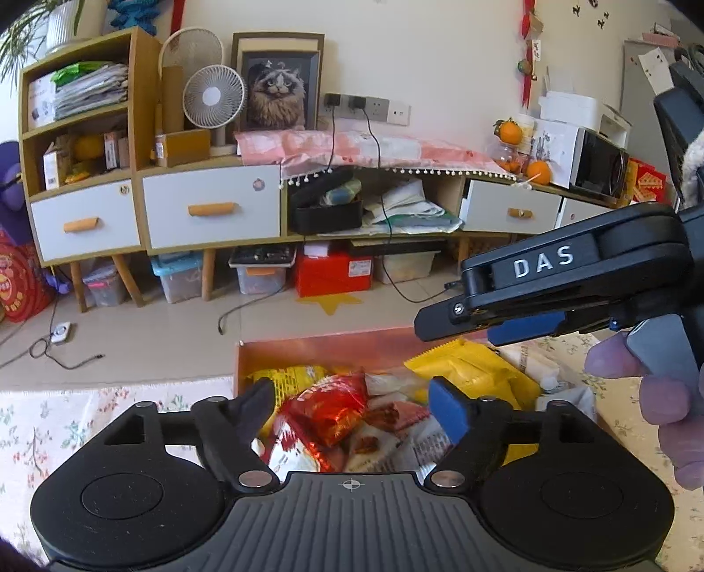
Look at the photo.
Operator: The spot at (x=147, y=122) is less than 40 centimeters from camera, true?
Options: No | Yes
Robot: No
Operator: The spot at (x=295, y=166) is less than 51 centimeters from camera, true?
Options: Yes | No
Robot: No
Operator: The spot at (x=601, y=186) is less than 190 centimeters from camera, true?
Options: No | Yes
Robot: Yes
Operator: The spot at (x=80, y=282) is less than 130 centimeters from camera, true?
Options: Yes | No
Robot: Yes
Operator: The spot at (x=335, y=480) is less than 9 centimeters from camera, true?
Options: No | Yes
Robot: Yes
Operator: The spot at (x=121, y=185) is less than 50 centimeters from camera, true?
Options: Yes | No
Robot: No
